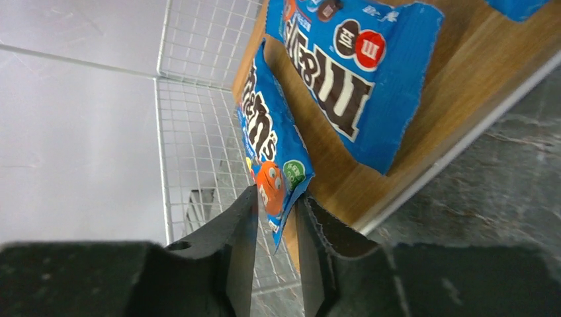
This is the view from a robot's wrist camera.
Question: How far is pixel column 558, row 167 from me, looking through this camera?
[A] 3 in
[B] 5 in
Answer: A

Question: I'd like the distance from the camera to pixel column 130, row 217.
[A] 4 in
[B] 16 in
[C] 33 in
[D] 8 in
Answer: B

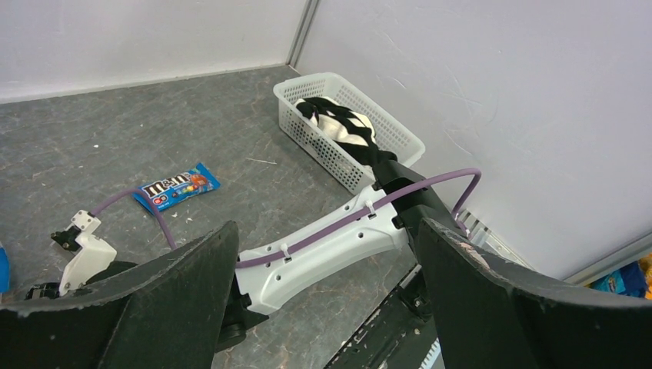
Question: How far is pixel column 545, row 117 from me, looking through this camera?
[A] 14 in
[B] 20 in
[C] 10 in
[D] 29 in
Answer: D

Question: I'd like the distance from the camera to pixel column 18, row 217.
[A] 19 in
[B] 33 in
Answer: A

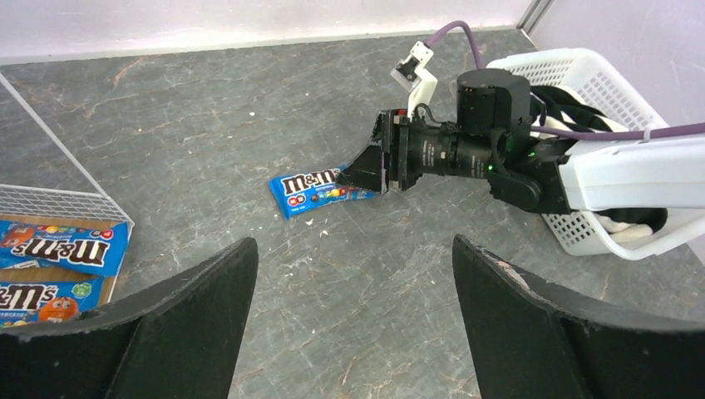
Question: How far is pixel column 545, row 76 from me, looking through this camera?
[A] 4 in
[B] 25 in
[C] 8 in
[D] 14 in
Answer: B

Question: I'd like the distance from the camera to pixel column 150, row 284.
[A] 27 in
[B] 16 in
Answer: B

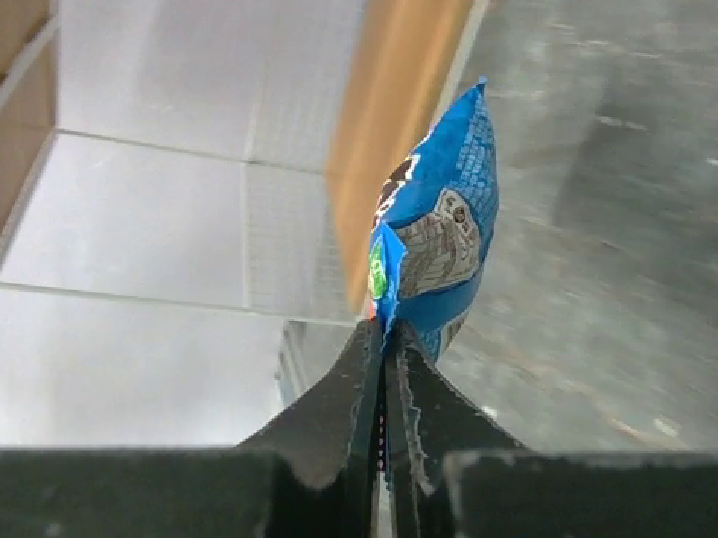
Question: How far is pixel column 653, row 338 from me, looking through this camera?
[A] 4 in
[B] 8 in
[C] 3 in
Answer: B

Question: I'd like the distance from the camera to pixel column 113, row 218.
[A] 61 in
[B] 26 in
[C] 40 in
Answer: B

